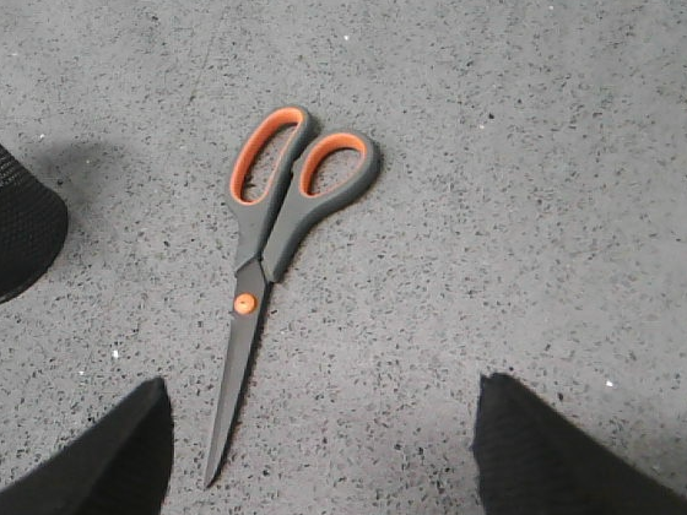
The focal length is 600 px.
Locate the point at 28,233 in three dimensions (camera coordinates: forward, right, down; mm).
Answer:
(317, -166, -13)

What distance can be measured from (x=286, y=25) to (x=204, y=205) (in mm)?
144

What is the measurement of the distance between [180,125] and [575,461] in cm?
32.6

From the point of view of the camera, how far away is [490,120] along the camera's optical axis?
316 mm

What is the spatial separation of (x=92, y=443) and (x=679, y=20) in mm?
355

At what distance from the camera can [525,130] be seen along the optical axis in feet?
1.012

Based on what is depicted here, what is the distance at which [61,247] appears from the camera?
0.331 m

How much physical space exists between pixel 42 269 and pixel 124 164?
3.01 inches

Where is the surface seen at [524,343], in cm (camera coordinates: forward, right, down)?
(25.3, 7.6, 3.6)

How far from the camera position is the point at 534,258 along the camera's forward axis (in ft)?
0.892

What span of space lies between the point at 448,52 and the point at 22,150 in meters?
0.270

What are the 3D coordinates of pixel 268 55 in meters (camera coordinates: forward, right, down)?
(0.379, -0.048, -0.127)

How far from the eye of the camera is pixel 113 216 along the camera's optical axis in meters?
0.336

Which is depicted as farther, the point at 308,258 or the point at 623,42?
the point at 623,42

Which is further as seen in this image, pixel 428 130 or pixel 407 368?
pixel 428 130

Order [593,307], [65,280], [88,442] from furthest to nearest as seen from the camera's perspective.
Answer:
[65,280], [593,307], [88,442]

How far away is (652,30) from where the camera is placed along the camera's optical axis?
12.80 inches

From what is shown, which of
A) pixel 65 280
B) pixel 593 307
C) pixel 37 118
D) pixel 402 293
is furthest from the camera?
pixel 37 118

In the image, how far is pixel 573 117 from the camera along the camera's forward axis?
0.307 meters

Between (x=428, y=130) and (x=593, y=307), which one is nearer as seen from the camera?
(x=593, y=307)

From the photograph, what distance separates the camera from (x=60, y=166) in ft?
1.196

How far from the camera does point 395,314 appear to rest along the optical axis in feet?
0.894

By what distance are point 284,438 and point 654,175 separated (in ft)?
0.671
